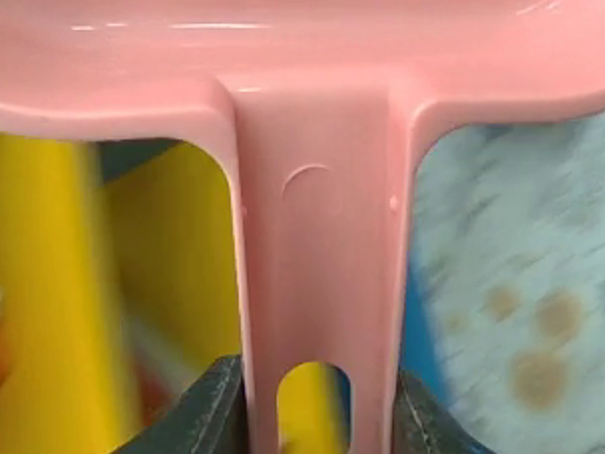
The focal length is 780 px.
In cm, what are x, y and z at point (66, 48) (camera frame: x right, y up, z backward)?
(-3.6, 2.7, -12.4)

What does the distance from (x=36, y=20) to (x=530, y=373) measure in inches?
16.34

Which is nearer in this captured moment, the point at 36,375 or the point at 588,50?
the point at 588,50

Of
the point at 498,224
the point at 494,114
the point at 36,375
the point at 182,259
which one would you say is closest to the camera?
the point at 494,114

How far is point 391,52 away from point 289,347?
49 mm

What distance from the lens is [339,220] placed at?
0.116 meters

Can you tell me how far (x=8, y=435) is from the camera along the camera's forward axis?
0.325m

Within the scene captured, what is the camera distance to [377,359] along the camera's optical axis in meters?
0.125

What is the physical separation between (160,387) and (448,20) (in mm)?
311

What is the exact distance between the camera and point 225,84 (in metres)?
0.112

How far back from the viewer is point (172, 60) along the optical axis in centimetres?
12.4

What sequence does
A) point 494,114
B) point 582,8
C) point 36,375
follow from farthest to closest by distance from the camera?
point 36,375
point 582,8
point 494,114

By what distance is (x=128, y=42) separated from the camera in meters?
0.127

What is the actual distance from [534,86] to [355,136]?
0.026 metres

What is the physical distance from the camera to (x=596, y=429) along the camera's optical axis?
1.472 feet

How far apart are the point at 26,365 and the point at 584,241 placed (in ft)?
1.050

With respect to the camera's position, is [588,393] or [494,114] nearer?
[494,114]

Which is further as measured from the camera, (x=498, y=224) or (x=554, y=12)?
(x=498, y=224)

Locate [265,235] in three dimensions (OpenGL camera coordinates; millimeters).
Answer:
(-5, -1, -116)

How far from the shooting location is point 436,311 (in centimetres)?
51.9

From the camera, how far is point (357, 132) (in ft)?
0.368

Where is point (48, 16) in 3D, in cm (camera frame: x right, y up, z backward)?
(-3.9, 3.2, -12.5)

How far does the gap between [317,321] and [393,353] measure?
0.51 inches
